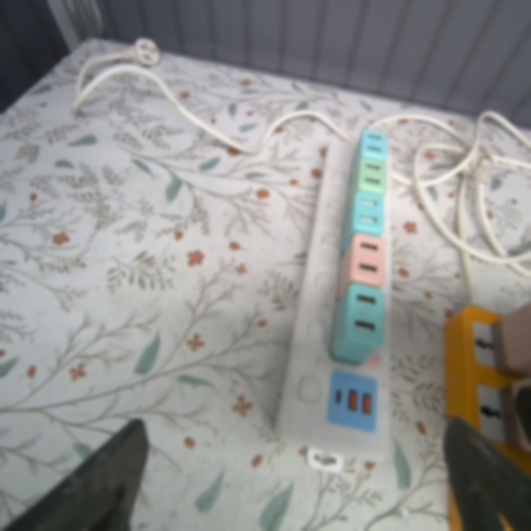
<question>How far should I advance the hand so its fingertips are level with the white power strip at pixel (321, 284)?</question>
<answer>roughly 15.7 cm</answer>
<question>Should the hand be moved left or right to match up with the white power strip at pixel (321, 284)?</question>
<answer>right</answer>
